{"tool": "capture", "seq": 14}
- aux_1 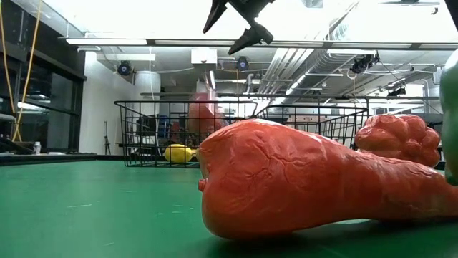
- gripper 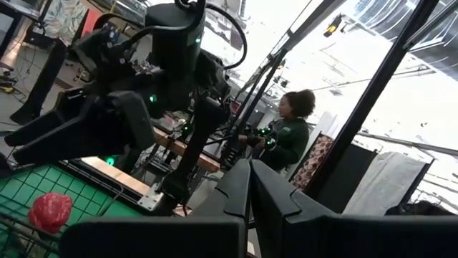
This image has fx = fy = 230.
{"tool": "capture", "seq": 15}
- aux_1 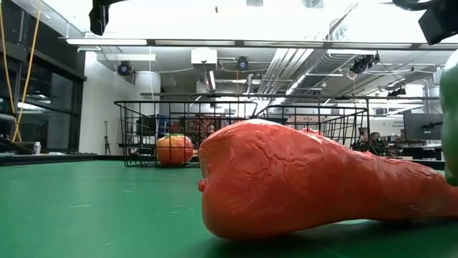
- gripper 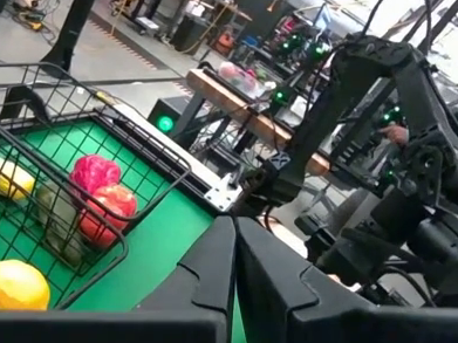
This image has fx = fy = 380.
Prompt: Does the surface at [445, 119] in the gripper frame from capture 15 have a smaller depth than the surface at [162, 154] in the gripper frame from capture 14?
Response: yes

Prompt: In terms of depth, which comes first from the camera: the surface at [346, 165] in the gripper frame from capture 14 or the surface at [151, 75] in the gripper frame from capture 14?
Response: surface at [151, 75] in the gripper frame from capture 14

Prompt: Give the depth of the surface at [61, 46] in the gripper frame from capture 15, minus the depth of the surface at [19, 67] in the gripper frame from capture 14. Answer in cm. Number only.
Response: -79

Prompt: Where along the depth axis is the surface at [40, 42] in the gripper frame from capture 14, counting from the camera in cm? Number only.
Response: 433

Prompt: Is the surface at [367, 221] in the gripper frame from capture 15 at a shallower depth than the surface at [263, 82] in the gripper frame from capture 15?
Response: yes

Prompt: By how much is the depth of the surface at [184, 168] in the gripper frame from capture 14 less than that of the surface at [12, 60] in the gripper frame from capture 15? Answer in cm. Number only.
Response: 205

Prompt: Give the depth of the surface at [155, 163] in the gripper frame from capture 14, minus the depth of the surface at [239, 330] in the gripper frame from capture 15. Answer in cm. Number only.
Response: 217

